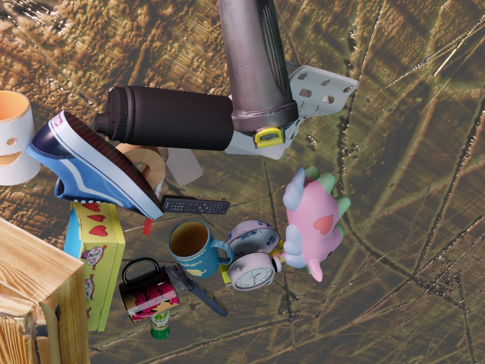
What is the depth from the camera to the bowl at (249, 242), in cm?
101.8
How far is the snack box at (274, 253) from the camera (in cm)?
109.1
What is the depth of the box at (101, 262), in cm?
88.6
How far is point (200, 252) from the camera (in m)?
0.930
